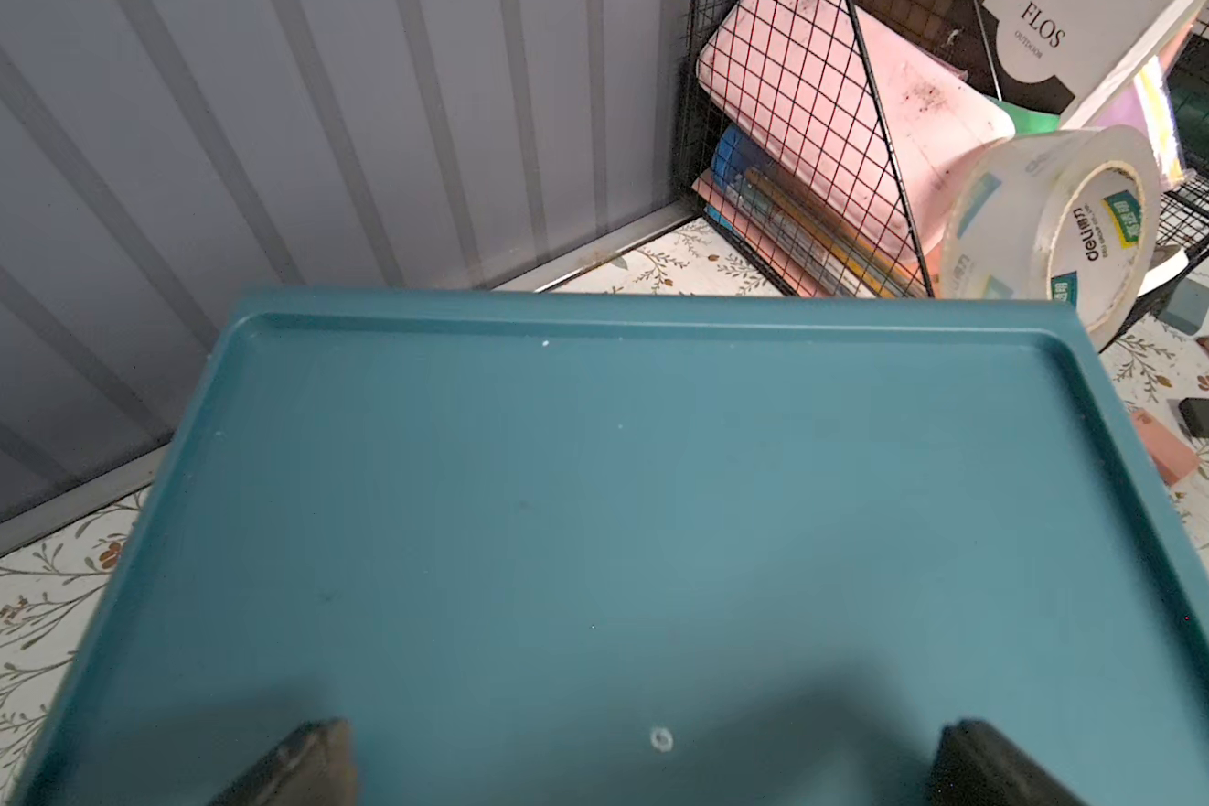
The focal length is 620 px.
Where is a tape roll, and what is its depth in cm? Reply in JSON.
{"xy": [1053, 220], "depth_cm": 28.9}
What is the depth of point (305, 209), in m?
0.36
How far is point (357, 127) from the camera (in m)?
0.35
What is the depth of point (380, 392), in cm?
13.6
